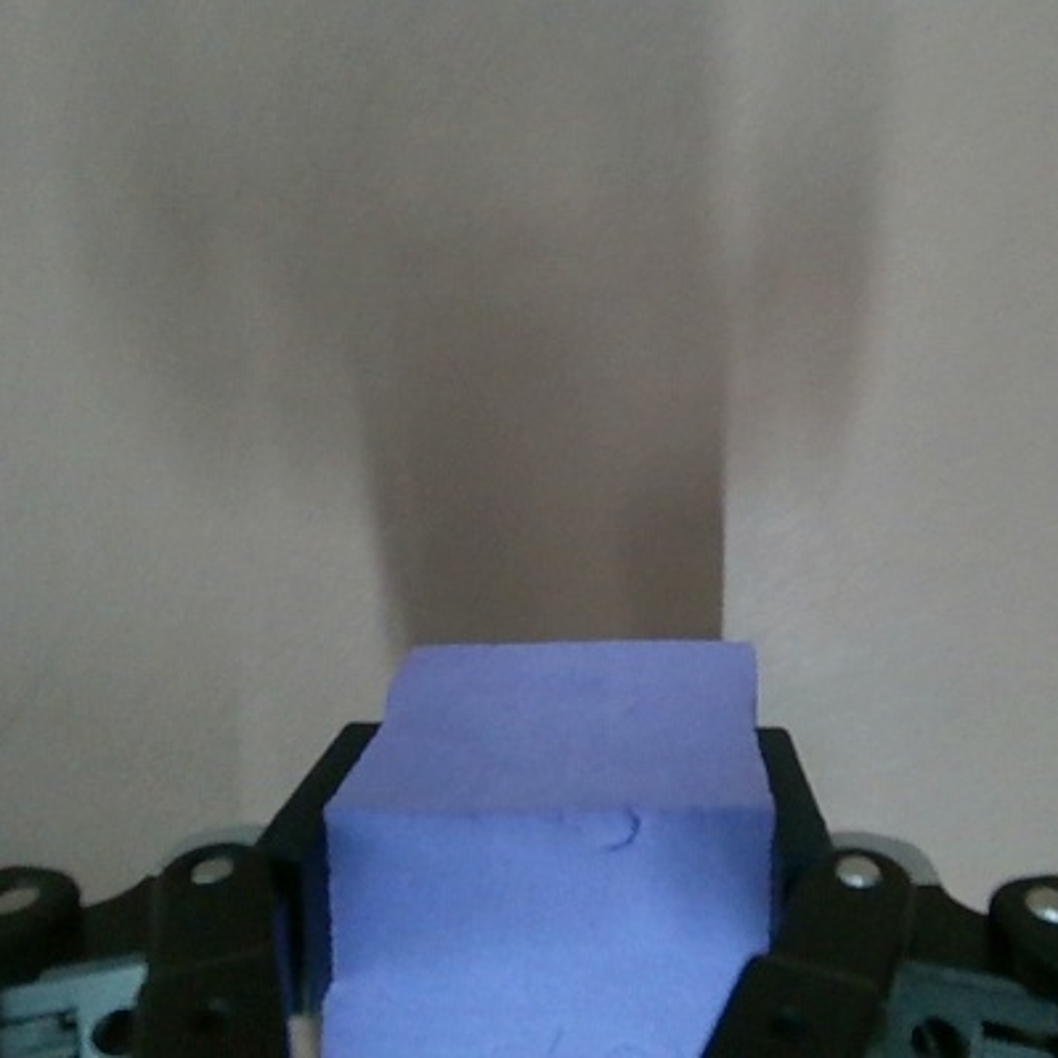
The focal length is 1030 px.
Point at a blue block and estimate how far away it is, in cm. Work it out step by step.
Location: (552, 818)
Edge pixels: (330, 849), (770, 849)
Size in pixels = 770 − 330 = 440 px
Physical size ≈ 5.3 cm
Distance = focal length × physical size ÷ size in pixels = 1030 × 5.3 ÷ 440 = 12.4 cm
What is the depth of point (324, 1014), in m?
0.125
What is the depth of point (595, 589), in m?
0.206
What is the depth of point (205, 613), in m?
0.207
